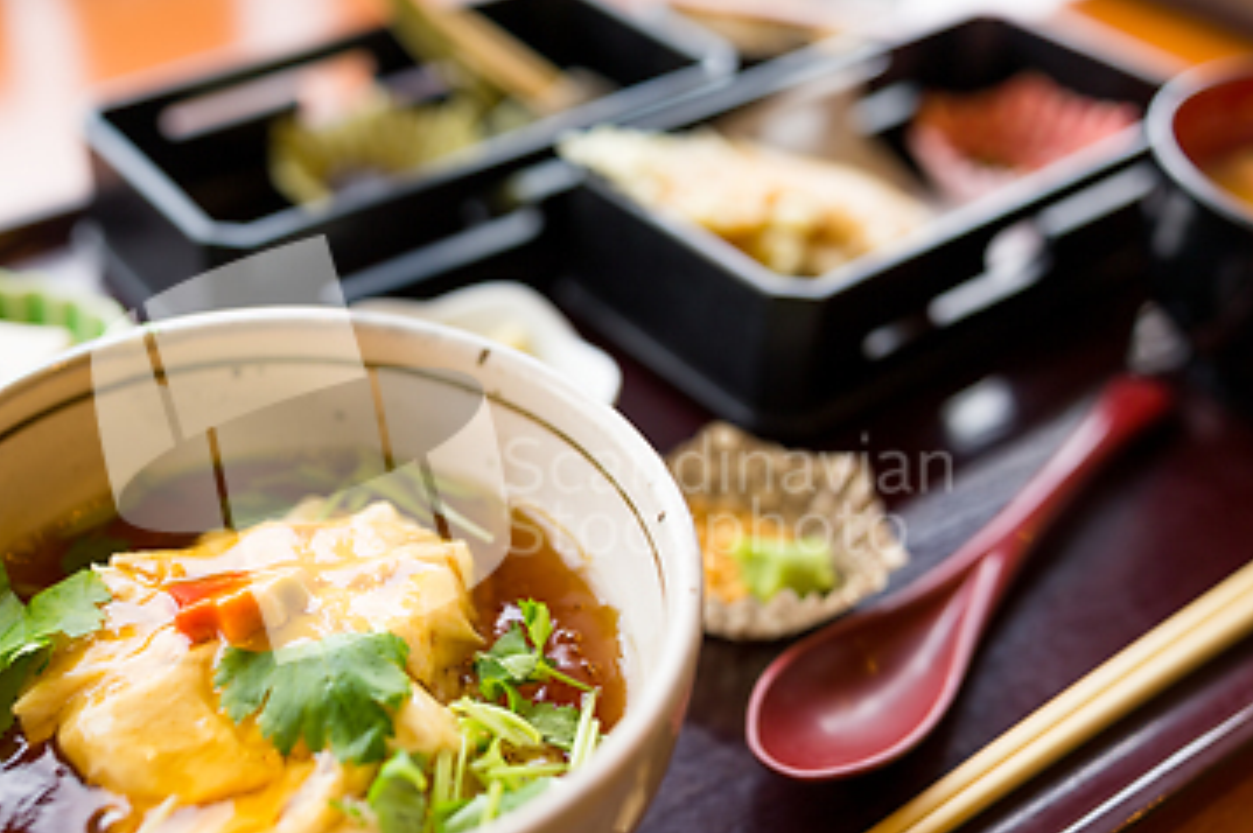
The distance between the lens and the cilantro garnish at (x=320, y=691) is 29.5 cm.
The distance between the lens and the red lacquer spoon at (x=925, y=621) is 38.1 cm.
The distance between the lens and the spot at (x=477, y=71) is 55.1 cm.
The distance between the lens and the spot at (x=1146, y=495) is 42.3 cm.
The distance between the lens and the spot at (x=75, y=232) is 50.2 cm.
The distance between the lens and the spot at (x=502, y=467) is 34.5 cm.
